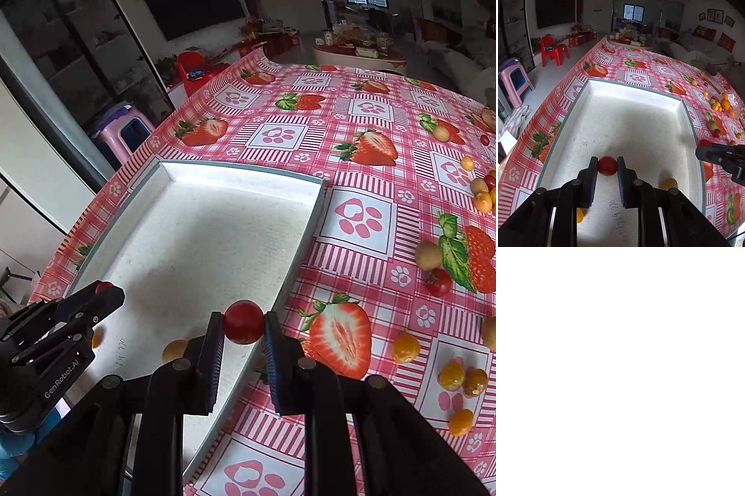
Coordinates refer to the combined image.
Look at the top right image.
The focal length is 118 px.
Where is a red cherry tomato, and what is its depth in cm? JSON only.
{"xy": [607, 165], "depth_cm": 11.3}
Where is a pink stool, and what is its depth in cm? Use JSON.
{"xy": [515, 82], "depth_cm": 89.5}
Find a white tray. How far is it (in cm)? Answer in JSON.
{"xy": [625, 121], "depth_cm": 20.3}
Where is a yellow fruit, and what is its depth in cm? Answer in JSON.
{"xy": [669, 183], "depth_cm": 12.0}
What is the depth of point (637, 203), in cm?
6.7
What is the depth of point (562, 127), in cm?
15.1
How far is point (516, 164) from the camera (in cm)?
10.8
